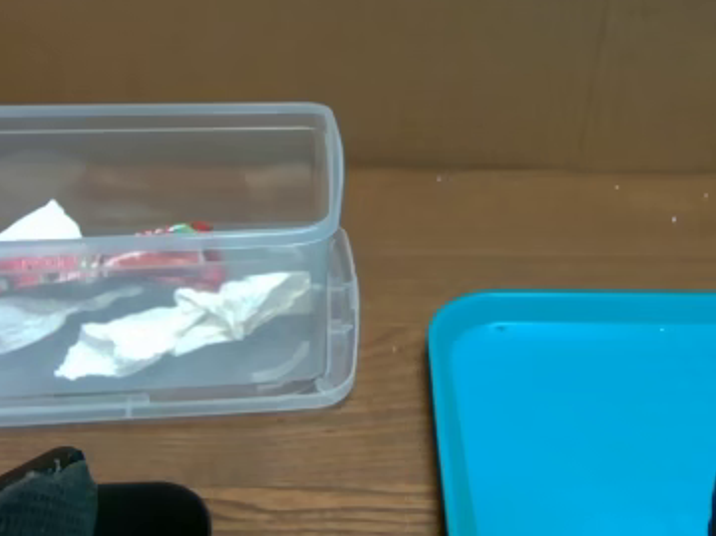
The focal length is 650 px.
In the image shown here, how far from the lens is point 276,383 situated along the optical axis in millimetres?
352

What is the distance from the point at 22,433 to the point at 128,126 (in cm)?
20.2

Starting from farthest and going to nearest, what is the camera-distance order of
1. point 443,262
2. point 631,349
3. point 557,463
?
point 443,262, point 631,349, point 557,463

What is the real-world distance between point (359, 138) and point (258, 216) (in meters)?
0.17

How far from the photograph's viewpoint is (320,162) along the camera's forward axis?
400mm

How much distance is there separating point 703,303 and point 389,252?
0.704 ft

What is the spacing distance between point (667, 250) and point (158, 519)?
15.71 inches

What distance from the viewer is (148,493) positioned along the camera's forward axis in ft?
0.81

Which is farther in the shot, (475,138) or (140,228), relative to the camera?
(475,138)

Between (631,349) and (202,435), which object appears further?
(631,349)

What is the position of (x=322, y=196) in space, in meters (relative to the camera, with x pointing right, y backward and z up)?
(-0.020, -0.370, 0.041)

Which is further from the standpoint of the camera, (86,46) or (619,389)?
(86,46)

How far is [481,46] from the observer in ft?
1.80

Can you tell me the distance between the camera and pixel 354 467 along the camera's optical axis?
12.11 inches

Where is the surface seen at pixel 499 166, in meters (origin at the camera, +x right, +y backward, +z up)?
(0.136, -0.610, 0.097)

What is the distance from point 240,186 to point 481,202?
207mm

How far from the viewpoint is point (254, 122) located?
424mm

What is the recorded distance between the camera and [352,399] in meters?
0.35

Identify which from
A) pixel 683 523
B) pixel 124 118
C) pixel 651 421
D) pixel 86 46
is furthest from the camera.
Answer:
pixel 86 46

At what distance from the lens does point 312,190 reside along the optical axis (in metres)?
0.45

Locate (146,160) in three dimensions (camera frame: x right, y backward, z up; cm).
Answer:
(-14.1, -44.5, 7.2)

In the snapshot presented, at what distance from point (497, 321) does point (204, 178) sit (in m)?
0.22

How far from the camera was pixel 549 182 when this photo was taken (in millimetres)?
579
